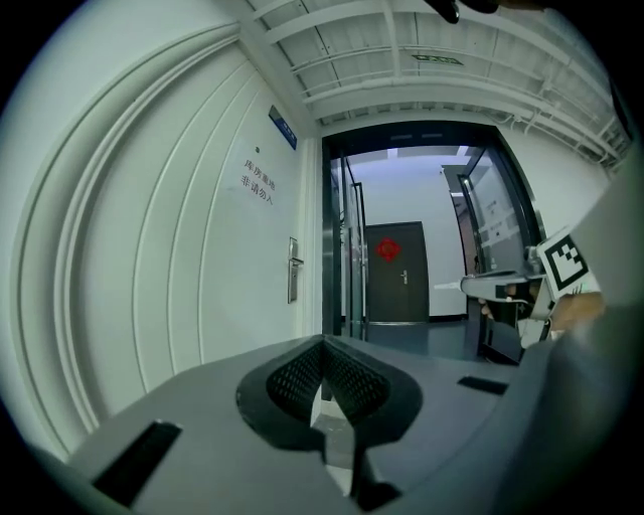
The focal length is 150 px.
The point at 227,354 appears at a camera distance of 38.1 cm.
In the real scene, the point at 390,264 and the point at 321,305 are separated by 284.2 cm, point to point.
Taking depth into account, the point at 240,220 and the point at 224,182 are 14.1 cm apart.
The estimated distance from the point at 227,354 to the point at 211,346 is 6.9 cm.
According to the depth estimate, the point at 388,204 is 356.8 cm from the camera.
